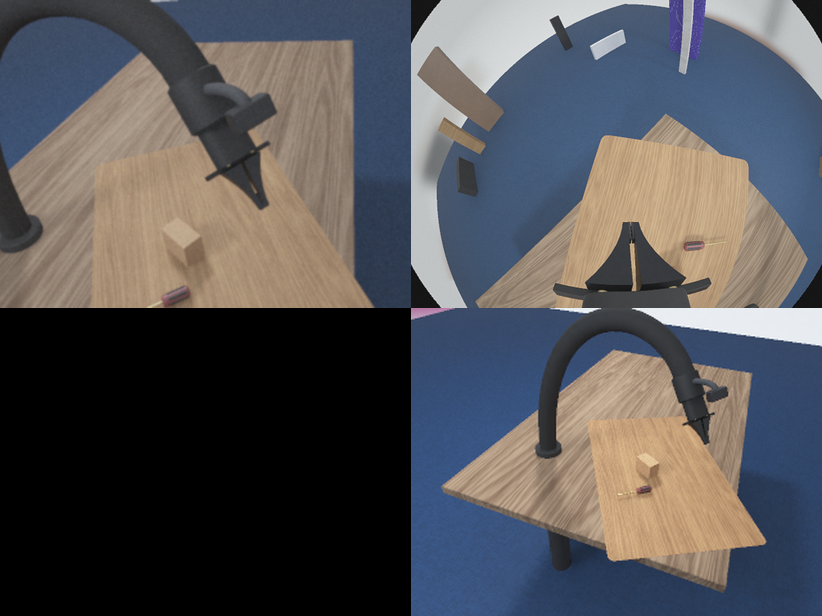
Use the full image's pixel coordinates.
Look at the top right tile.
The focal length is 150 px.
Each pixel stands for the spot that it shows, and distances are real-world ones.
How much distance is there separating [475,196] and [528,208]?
119.0 cm

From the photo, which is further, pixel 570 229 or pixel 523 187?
pixel 523 187

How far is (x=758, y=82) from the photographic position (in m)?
1.071

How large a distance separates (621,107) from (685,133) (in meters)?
0.976

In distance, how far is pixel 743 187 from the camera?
10.31 inches

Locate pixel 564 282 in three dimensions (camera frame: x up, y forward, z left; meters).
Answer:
(-0.340, 0.259, 0.136)

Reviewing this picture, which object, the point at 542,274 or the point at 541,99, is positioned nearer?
the point at 542,274

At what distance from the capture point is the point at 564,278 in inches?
10.38

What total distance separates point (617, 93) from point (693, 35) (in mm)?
1145

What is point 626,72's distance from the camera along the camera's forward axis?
1435mm

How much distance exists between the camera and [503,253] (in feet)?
3.047

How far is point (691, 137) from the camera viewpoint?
0.341 metres

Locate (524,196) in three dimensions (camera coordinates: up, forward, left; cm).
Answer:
(-39.6, 111.8, 85.4)

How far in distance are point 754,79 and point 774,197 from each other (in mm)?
1498

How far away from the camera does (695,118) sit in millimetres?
1069

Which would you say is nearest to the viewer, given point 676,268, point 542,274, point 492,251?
point 676,268

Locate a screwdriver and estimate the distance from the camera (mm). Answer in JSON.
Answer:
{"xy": [697, 245], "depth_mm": 230}

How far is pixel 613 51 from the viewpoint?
5.508 ft
